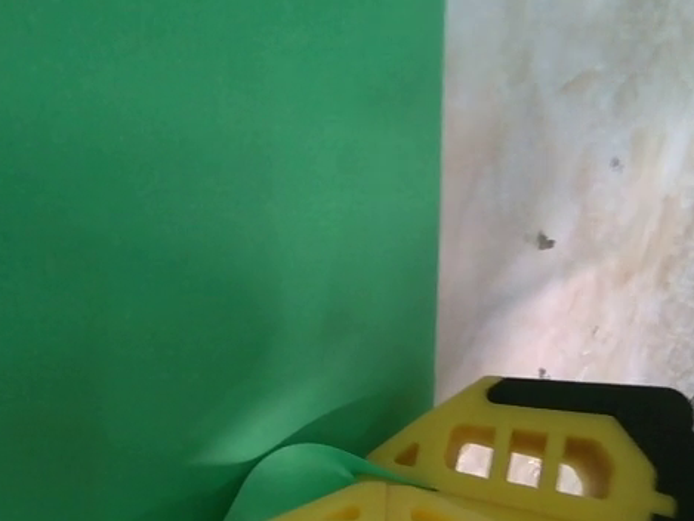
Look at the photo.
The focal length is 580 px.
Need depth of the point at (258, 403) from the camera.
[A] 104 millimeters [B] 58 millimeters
A
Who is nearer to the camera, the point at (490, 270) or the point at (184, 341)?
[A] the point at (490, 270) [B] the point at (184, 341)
B
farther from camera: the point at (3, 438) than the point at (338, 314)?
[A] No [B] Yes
A
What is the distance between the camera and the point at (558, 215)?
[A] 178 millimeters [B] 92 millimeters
A
